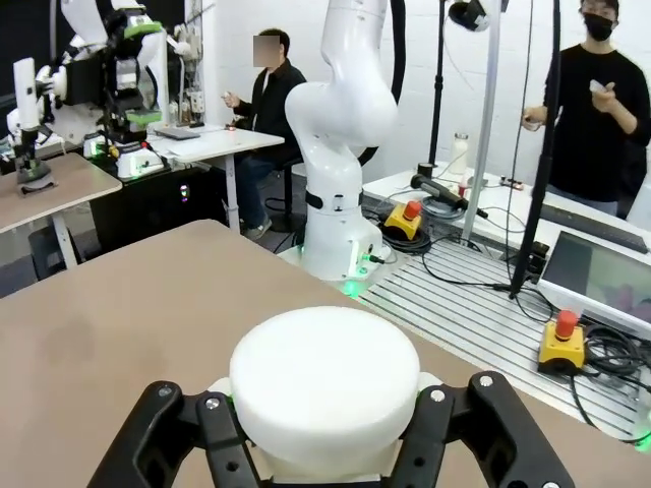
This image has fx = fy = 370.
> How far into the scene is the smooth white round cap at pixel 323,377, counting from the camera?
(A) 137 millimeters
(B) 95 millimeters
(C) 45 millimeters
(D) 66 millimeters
B
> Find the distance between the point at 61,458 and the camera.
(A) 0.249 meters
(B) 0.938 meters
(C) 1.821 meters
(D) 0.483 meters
A
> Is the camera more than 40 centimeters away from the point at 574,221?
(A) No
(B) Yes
B
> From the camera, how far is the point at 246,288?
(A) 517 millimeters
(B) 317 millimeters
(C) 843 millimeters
A
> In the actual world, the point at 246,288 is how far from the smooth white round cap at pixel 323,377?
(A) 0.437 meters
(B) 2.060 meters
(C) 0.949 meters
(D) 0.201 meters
A
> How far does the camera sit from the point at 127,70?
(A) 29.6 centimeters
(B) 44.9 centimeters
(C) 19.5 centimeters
A
